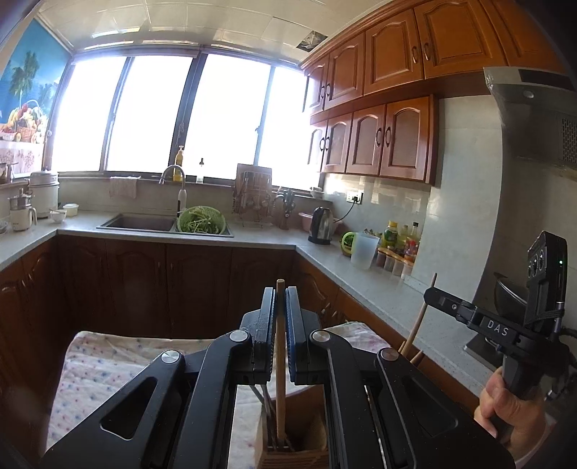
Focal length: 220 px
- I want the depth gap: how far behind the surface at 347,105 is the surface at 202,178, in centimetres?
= 46.6
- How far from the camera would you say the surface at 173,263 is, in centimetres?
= 106.4
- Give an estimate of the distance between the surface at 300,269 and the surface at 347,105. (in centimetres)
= 101.7
